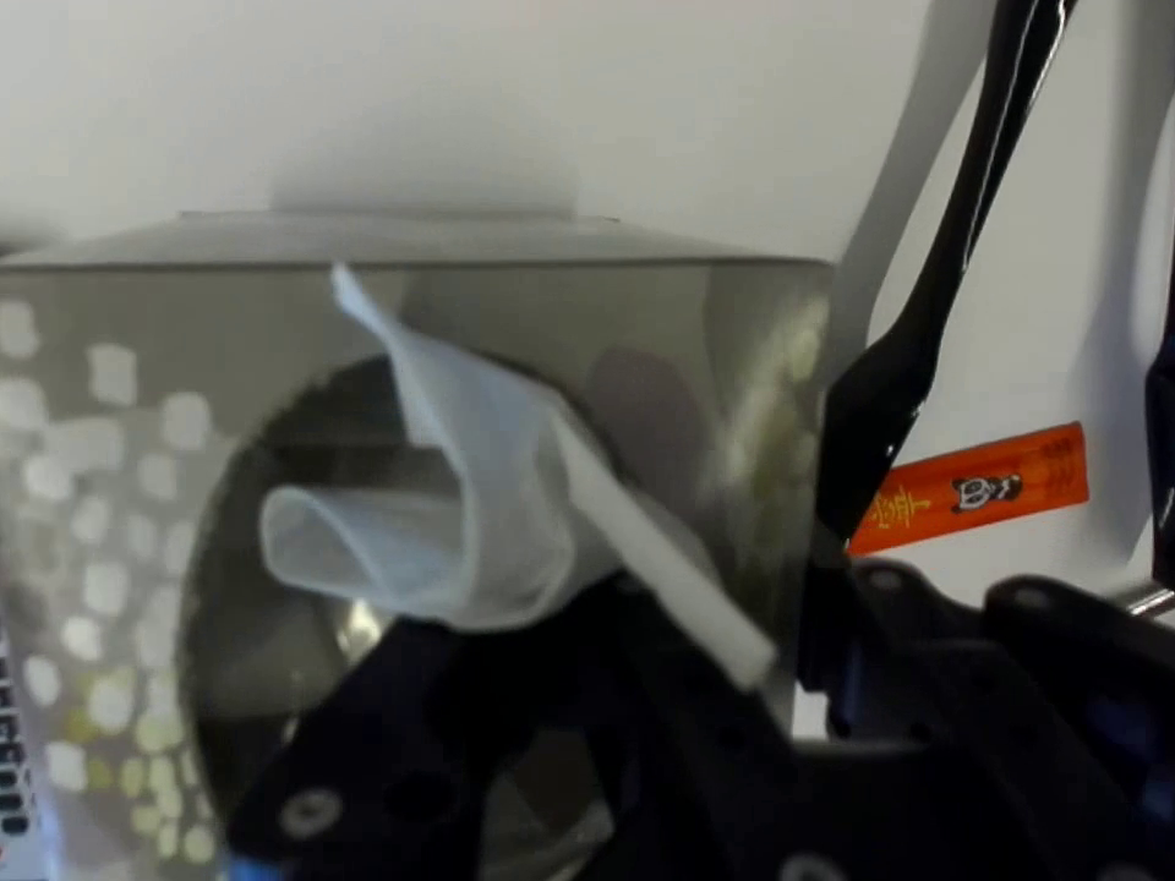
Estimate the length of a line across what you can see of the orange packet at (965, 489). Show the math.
Real size ≈ 2.7 cm
Edges: (957, 452), (975, 527)
Apparent size = sqrt((975 - 957)^2 + (527 - 452)^2) = 77 px
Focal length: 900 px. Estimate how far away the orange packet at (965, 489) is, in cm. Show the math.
Depth = focal length * real size / apparent size = 900 * 2.7 / 77 = 31.6 cm
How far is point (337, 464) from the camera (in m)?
0.124
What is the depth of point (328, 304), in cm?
11.7
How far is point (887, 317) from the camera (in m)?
0.279
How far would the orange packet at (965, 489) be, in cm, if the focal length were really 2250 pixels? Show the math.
Depth = focal length * real size / apparent size = 2250 * 2.7 / 77 = 78.9 cm
